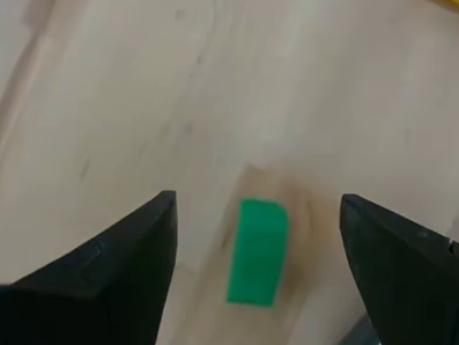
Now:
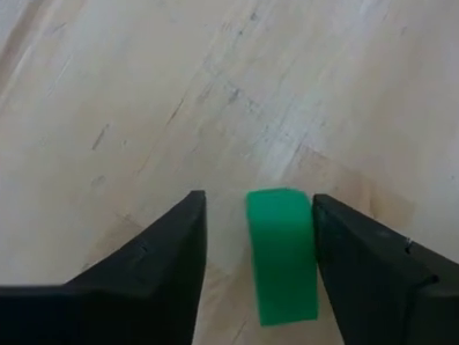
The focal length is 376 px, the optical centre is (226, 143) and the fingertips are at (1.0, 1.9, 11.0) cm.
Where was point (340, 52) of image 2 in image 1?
[276, 80]
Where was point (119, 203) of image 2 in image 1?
[108, 212]
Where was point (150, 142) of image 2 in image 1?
[128, 169]
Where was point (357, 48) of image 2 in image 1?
[290, 74]
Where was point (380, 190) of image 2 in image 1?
[315, 193]
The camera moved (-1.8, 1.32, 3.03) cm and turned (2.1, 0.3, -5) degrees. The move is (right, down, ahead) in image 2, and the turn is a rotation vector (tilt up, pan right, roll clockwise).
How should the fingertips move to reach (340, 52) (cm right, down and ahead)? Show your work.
In image 1: (276, 80)
Lens distortion: small
With the camera's turn undone = (276, 80) rotated by (-2.1, -0.3, 5) degrees = (278, 99)
Shift in x = 278 - 340 = -62 px
Pixels from centre = 278 - 226 = 52 px
Depth = (focal length * move right - pixels from centre * move ahead) / shift = (376 * (-1.8) - 52 * 3.03) / (-62) = (-676.8 - 157.56) / (-62) = -834.36 / (-62) = 13.5 cm
Right of the camera = (x - centre x) * depth / focal length = (340 - 226) * 13.5 / 376 = 4.1 cm
Down from the camera = (y - centre y) * depth / focal length = (52 - 143) * 13.5 / 376 = -3.3 cm
Offset = (right, down, depth) - fingertips = (4.1, -3.3, 13.5) - (1.0, 1.9, 11.0) = (3.1, -5.2, 2.5) cm
Is that point where the fingertips would close? no
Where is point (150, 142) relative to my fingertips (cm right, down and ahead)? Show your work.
In image 1: (128, 169)
Lens distortion: small
With the camera's turn undone = (128, 169) rotated by (-2.1, -0.3, 5) degrees = (123, 174)
Shift in y = 174 - 142 = 32 px
Pixels from centre = 174 - 143 = 31 px
Depth = (focal length * move down - pixels from centre * move ahead) / shift = (376 * 1.32 - 31 * 3.03) / 32 = (496.32 - 93.93) / 32 = 402.39 / 32 = 12.6 cm
Right of the camera = (x - centre x) * depth / focal length = (150 - 226) * 12.6 / 376 = -2.5 cm
Down from the camera = (y - centre y) * depth / focal length = (142 - 143) * 12.6 / 376 = 0.0 cm
Offset = (right, down, depth) - fingertips = (-2.5, 0.0, 12.6) - (1.0, 1.9, 11.0) = (-3.5, -1.9, 1.6) cm
Is that point where the fingertips would close? no
